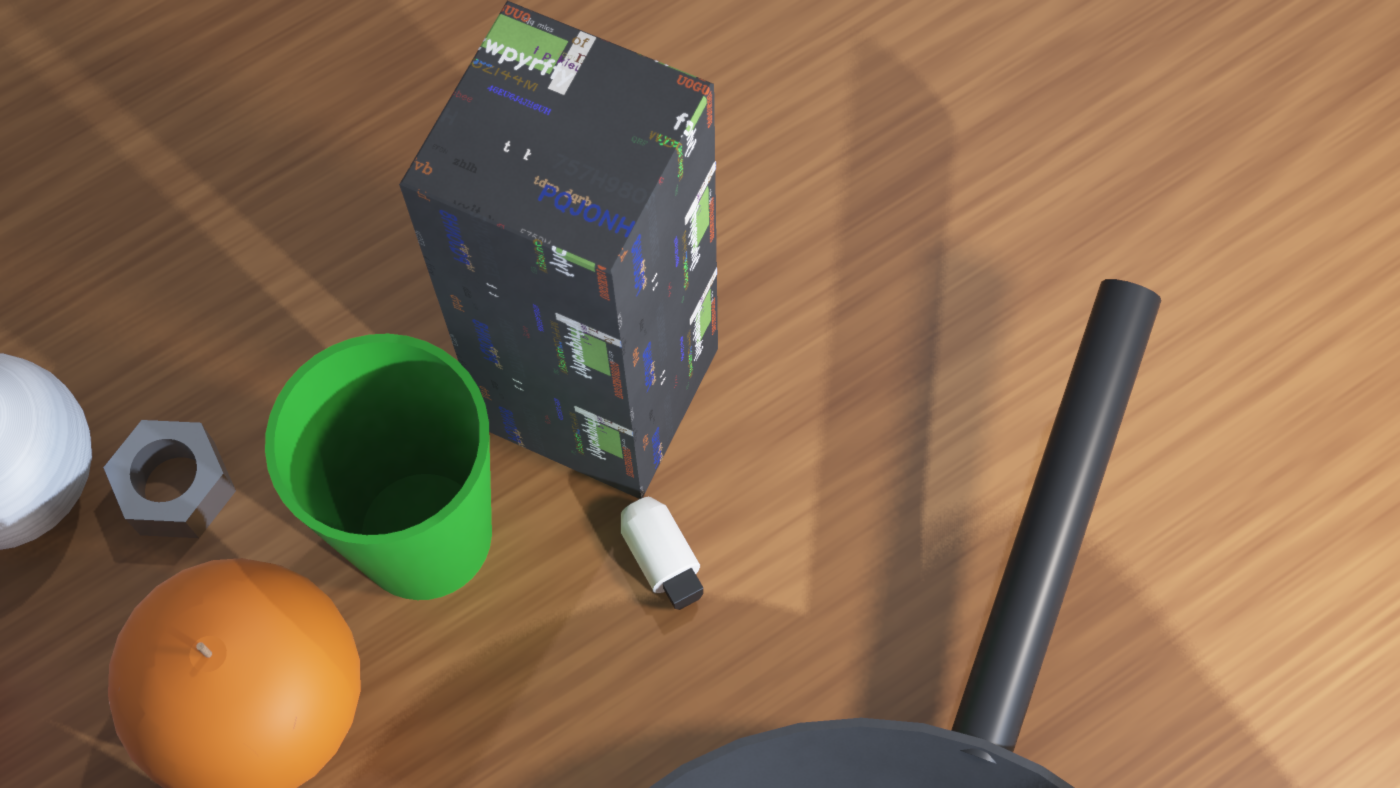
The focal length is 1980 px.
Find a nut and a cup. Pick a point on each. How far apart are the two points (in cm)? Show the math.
Nut: pixel (155, 451), depth ≈ 73.9 cm
Cup: pixel (388, 461), depth ≈ 72.7 cm
Offset across the image ≈ 8.9 cm
Depth offset = 73.9 - 72.7 = 1.2 cm
Straight-line distance = √(offset across the image² + depth offset²) = √(8.9² + 1.2²) = 9.0 cm
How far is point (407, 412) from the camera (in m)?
0.698
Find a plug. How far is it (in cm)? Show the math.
Location: (661, 551)
Edge pixels: (634, 502), (691, 603)
Size in pixels = √((691 - 634)² + (603 - 502)²) = 116 px
Actual size ≈ 4.3 cm
Depth = focal length × actual size / size in pixels = 1980 × 4.3 / 116 = 73.4 cm
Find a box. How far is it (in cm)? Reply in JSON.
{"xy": [574, 242], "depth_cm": 55.8}
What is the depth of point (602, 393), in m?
0.651
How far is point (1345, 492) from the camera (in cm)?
73.9
